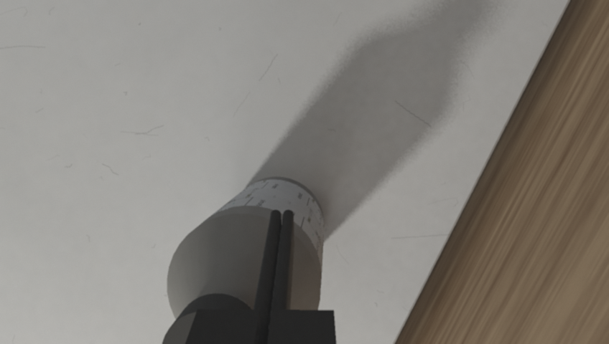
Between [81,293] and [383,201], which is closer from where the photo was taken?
[383,201]

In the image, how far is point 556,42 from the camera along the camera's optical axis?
28.7 centimetres

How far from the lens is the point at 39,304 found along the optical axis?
31.0 centimetres

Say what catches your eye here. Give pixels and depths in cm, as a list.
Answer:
- bottle (238, 252): 15.5 cm

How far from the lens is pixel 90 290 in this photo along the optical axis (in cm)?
30.6

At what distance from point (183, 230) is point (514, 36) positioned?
26.3 centimetres

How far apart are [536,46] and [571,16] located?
4.8 centimetres

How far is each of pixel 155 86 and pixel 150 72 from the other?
0.010 metres

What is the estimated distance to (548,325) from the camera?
17.8 cm

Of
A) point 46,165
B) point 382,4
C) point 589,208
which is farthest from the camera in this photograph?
point 46,165

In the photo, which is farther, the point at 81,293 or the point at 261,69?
the point at 81,293

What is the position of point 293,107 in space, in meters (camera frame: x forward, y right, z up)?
(0.280, -0.008, 0.044)

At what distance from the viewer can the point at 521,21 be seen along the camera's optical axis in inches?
10.37

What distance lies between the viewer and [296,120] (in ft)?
0.920

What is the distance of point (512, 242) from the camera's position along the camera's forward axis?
23.3cm

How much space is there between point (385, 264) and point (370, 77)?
0.433ft

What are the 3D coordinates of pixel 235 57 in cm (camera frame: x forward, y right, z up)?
(27.8, -4.8, 7.9)

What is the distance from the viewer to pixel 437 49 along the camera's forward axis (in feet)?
0.882
